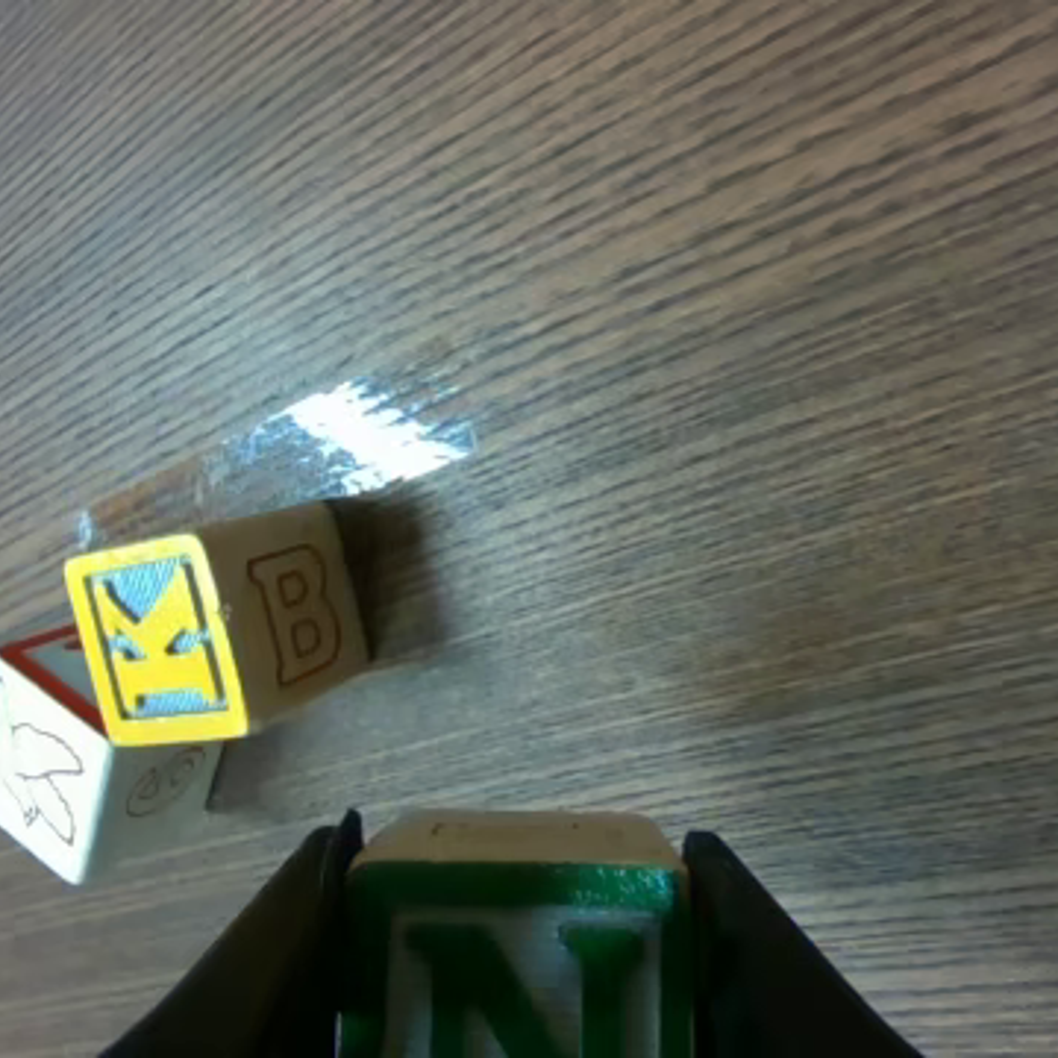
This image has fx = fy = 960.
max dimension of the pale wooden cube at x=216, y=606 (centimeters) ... 4
